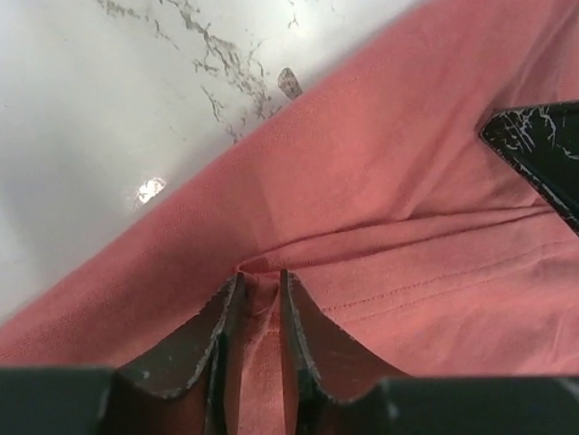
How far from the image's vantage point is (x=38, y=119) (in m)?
0.12

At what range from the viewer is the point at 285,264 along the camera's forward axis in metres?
0.16

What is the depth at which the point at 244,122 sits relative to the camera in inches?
5.94

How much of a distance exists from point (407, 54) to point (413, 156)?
0.04 metres

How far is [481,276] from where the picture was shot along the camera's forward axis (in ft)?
0.64

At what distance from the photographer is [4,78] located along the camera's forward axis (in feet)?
0.38

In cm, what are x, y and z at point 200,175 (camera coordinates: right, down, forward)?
(-2.6, -1.2, 14.0)

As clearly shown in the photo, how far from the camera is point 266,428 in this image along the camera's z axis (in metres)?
0.16

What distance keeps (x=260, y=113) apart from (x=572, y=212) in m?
0.11

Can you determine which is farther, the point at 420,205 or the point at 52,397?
the point at 420,205

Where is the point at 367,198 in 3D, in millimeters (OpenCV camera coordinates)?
(27, -7, 170)

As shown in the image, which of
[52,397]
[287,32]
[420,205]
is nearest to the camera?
[52,397]

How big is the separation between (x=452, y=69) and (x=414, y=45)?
18mm

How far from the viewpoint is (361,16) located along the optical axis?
0.17 meters

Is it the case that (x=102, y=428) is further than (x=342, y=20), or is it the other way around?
(x=342, y=20)

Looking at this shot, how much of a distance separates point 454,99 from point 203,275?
0.363 ft

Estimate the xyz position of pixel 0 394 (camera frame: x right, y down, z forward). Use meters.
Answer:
(-0.020, 0.012, 0.031)

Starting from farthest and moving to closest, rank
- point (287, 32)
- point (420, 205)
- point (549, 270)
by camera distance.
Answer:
point (549, 270) > point (420, 205) > point (287, 32)

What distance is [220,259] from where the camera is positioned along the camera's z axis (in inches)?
5.73

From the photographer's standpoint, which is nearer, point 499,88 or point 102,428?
point 102,428

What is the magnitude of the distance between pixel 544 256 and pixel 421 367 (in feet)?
0.25

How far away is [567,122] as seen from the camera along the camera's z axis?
0.16 metres

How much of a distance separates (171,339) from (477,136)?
0.15 meters
